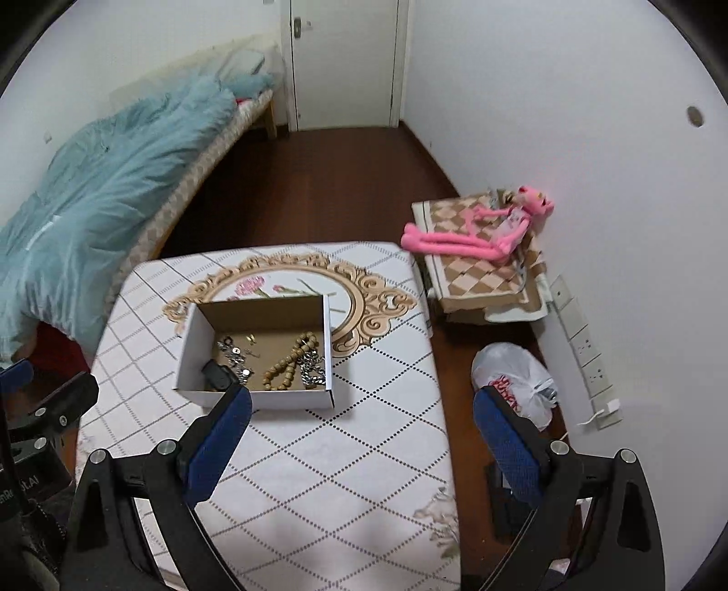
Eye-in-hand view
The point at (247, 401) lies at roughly 10.4 centimetres from the camera.
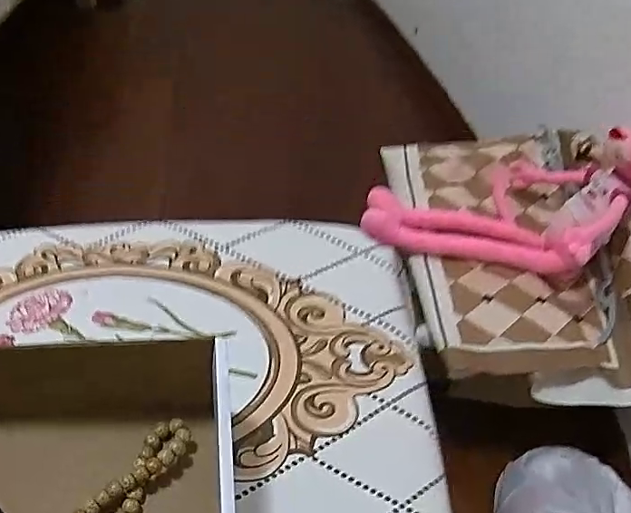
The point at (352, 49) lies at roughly 182.8 centimetres from the camera.
